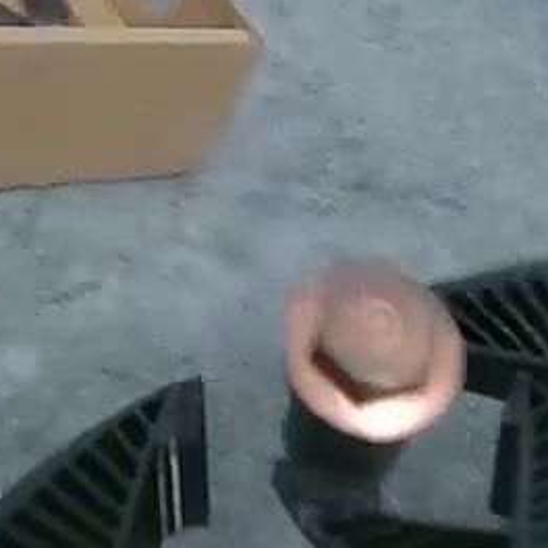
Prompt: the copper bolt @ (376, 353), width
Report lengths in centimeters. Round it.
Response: 2

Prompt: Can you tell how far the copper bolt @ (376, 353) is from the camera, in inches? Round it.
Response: 4

